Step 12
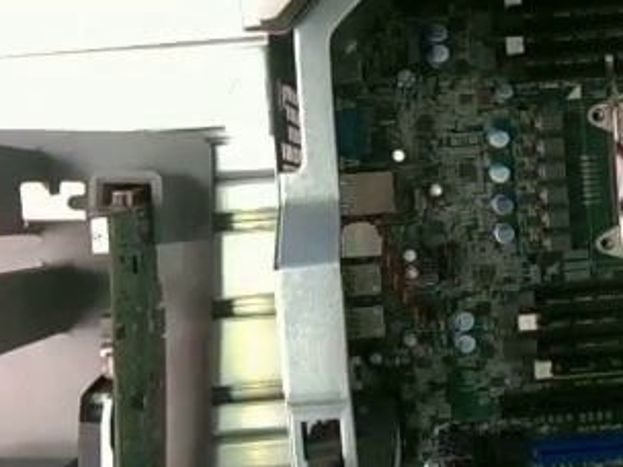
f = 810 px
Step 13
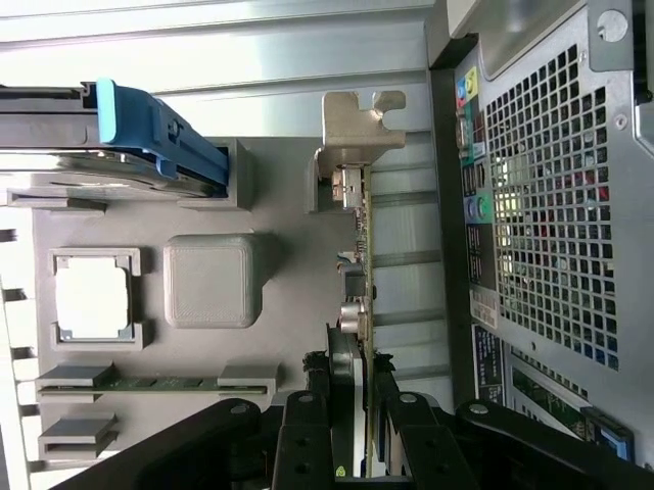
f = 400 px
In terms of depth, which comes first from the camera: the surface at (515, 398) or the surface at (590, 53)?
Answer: The surface at (590, 53).
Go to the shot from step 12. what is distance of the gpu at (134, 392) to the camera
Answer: Around 32.1 centimeters.
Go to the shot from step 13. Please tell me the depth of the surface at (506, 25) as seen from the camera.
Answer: Around 19.9 centimeters.
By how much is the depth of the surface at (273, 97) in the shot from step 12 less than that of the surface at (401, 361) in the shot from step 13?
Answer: 5.5 centimeters.
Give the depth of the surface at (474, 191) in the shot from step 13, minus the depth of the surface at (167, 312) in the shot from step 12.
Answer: -14.7 centimeters.
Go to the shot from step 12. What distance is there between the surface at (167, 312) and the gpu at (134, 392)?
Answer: Around 6.6 centimeters.
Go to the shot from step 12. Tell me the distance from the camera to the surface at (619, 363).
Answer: Around 32.5 centimeters.
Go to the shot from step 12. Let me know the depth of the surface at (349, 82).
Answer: Around 34.3 centimeters.
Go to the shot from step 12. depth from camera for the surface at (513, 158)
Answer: Around 34.0 centimeters.
